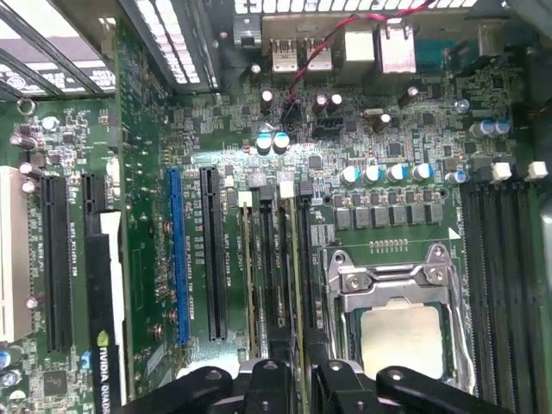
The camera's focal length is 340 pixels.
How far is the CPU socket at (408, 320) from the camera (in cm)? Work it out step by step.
Physical span ≈ 7.3 cm
Opposite edges: (330, 325), (463, 317)
Span in pixels = √((463 − 330)² + (325 − 317)²) = 133 px
Depth = focal length × physical span / span in pixels = 340 × 7.3 / 133 = 18.7 cm
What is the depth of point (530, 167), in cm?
17.9
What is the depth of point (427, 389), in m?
0.10
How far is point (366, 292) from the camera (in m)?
0.18
